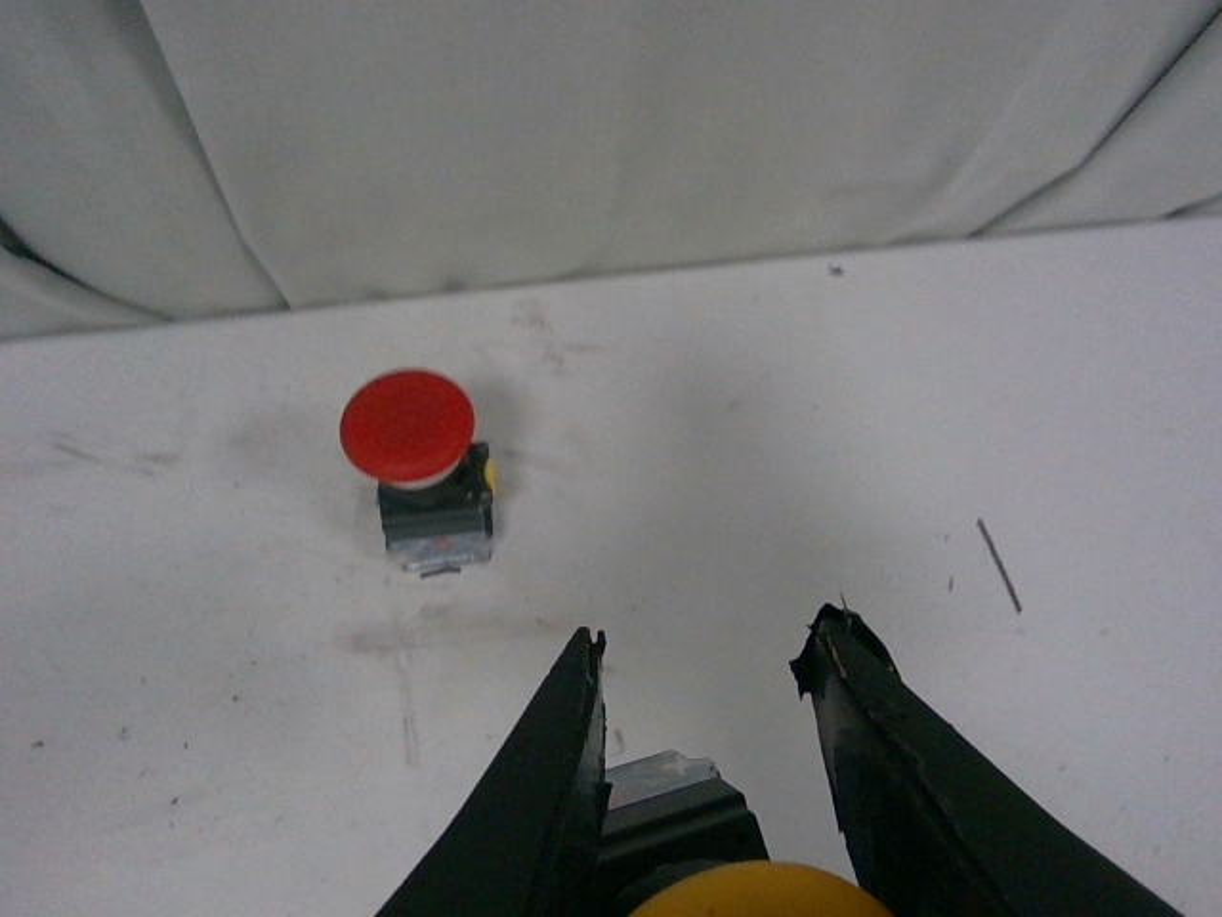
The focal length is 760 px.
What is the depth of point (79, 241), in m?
0.267
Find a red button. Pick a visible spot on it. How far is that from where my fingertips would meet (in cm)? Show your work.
Where the fingertips would meet: at (671, 638), depth ~ 10.0 cm
Red button: at (409, 425), depth ~ 22.0 cm
Ahead = object depth - fingertip depth = 22.0 - 10.0 = 12.0 cm
Right of the fingertips ~ -6.6 cm
Down from the fingertips ~ -3.5 cm
Straight-line distance = sqrt(ahead**2 + right**2 + down**2) = sqrt(12.0**2 + (-6.6)**2 + (-3.5)**2) = 14.1 cm
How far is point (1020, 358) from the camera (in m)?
0.343
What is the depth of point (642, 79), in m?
0.246
